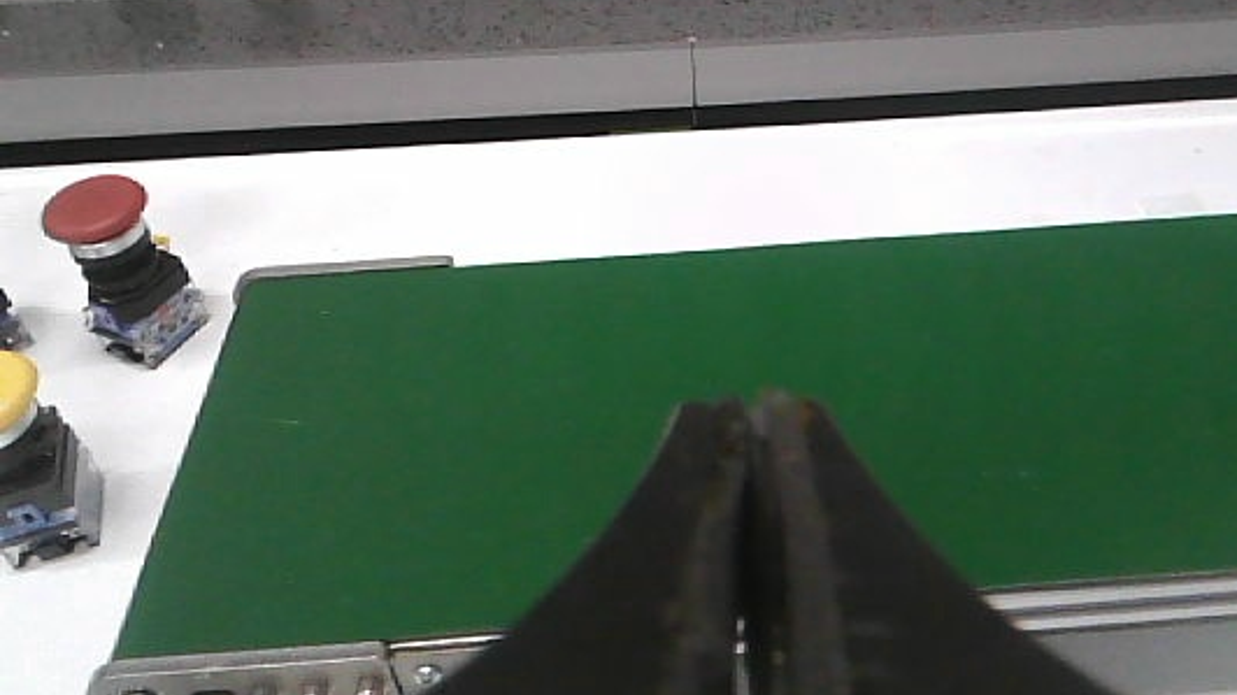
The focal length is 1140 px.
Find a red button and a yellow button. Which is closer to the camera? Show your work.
Red button: at (96, 210), depth: about 44.5 cm
Yellow button: at (17, 373), depth: about 38.1 cm
Comparison: 38.1 < 44.5
Closer to the camera: yellow button
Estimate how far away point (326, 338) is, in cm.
40.1
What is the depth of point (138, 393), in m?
0.471
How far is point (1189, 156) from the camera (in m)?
0.574
